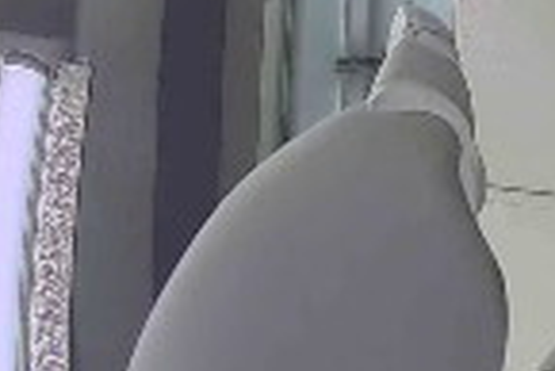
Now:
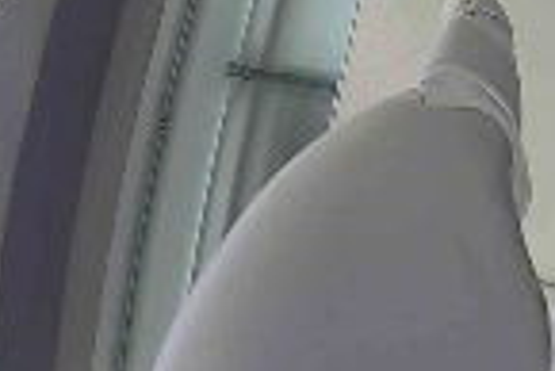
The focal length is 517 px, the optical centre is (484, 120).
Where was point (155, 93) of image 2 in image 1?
[270, 111]
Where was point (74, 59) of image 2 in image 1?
[185, 102]
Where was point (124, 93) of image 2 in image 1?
[240, 120]
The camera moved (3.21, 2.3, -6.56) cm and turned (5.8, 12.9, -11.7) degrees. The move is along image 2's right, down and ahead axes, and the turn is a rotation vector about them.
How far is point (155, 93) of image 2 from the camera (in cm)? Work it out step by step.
Match in image 1: (270, 111)
Lens distortion: too large to triangulate
Estimated depth ≈ 149.9 cm
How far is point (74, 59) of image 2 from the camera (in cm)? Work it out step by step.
Match in image 1: (185, 102)
Lens distortion: too large to triangulate
Estimated depth ≈ 144.6 cm
